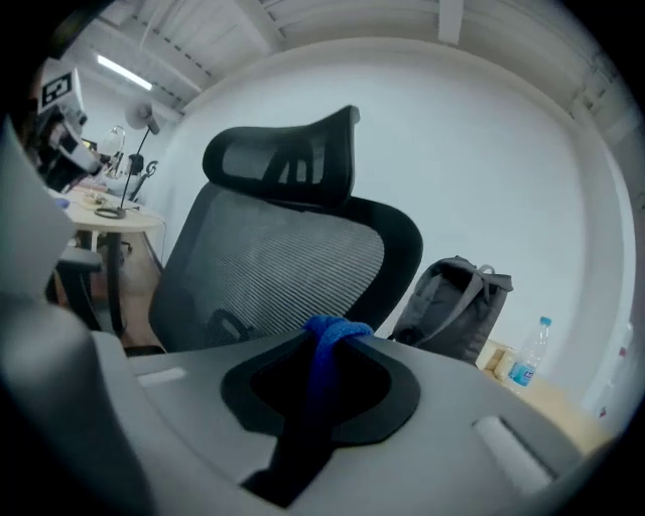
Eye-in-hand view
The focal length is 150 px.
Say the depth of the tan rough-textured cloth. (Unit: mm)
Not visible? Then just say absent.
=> absent
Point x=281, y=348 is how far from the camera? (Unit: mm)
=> 73 millimeters
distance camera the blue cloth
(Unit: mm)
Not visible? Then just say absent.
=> 89 millimeters
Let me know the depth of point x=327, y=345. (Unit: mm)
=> 88 millimeters
